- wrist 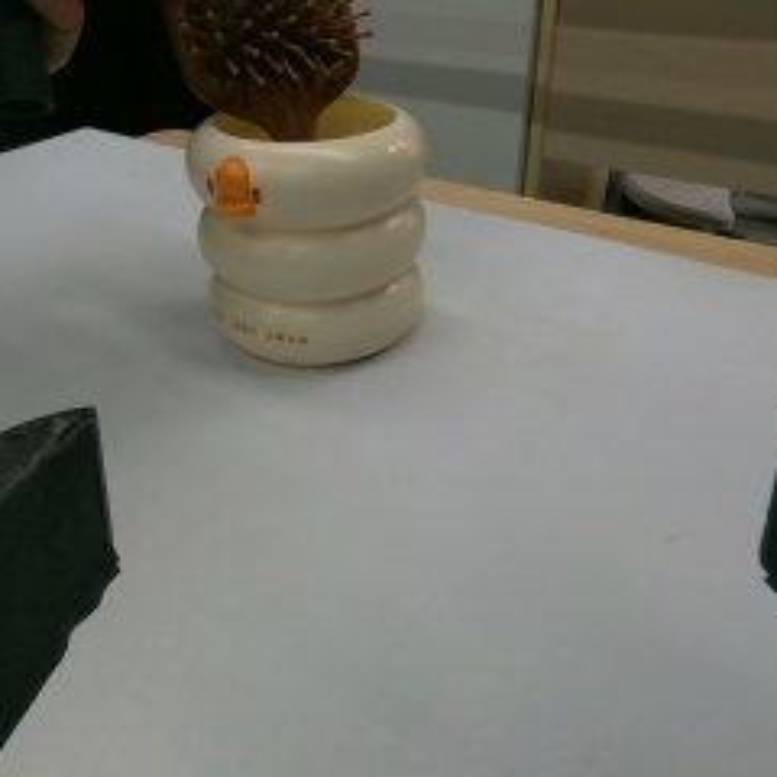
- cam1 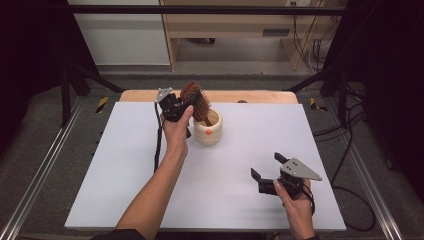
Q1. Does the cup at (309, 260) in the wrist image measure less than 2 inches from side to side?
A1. No

